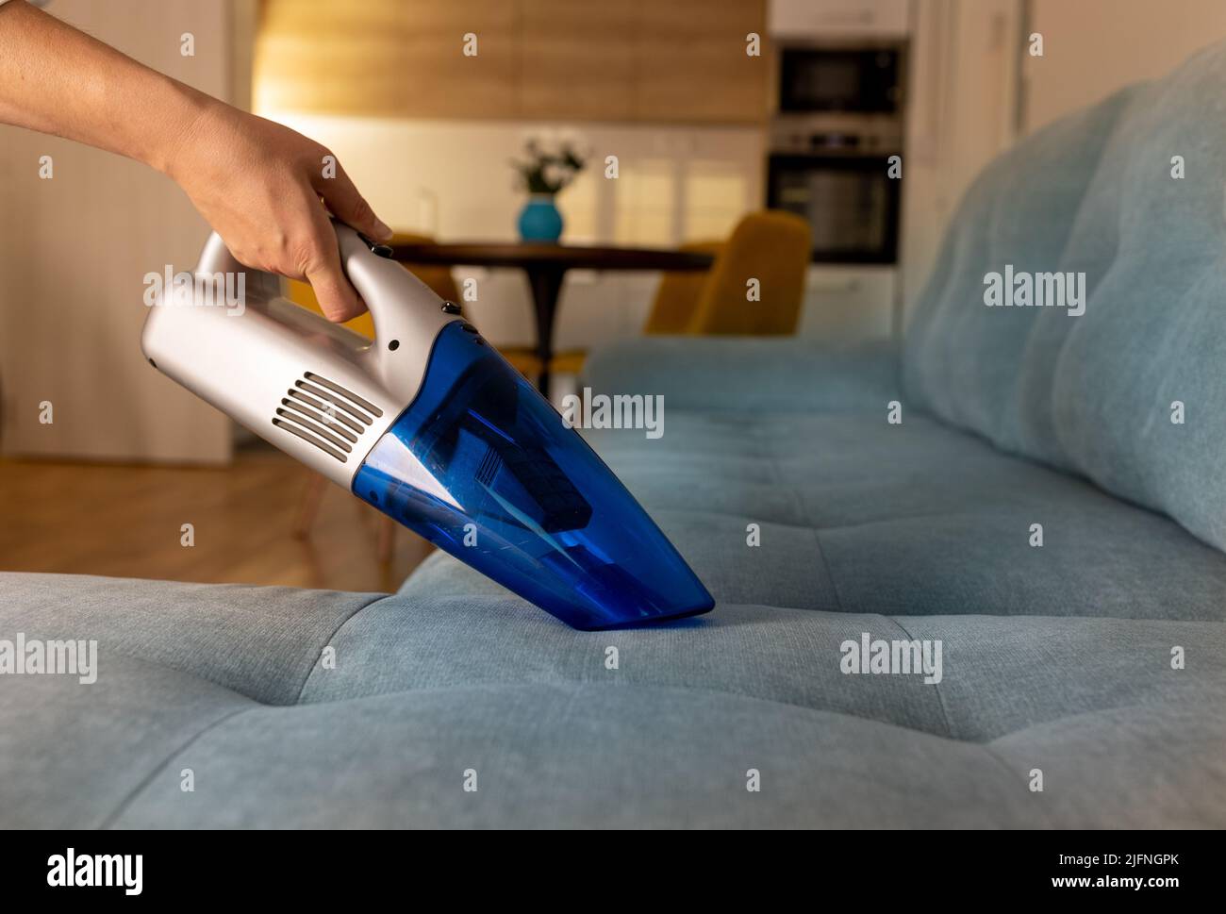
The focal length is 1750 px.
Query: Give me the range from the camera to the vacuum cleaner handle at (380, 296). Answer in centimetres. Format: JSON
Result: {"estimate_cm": 108.2}
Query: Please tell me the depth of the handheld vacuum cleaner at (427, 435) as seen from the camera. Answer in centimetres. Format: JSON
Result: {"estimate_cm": 105.5}
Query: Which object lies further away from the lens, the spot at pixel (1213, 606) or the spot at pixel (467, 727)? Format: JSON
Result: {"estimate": "spot at pixel (1213, 606)"}
